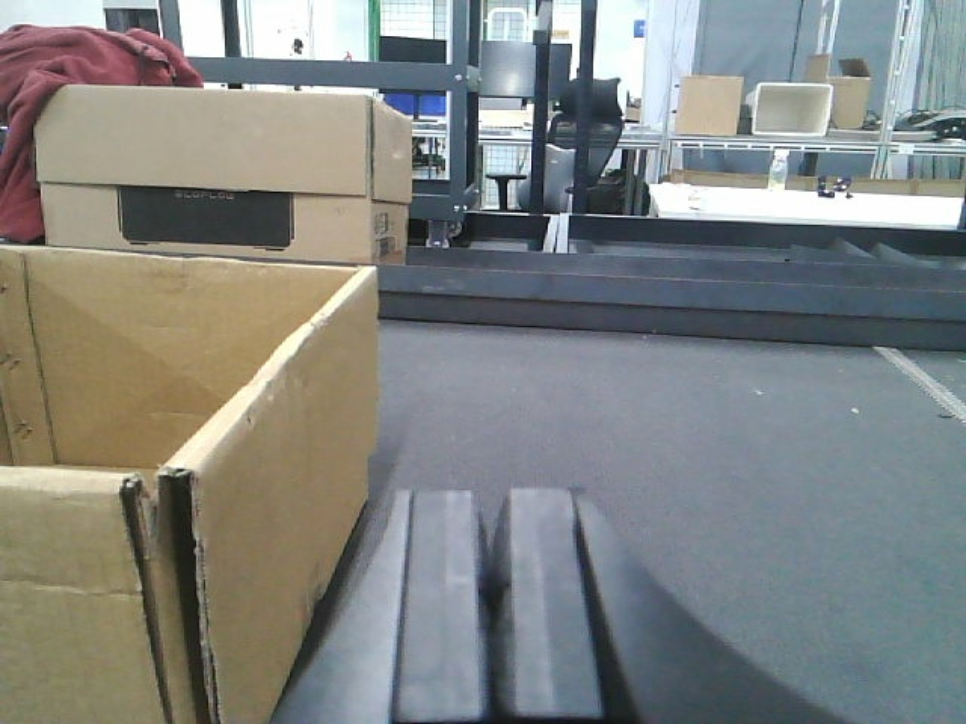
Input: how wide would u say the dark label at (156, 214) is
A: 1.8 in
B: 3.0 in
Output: B
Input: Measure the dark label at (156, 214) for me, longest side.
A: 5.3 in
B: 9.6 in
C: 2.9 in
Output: B
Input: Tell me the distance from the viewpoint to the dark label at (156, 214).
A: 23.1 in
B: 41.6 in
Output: B
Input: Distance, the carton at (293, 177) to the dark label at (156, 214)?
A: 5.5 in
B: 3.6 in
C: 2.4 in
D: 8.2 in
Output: D
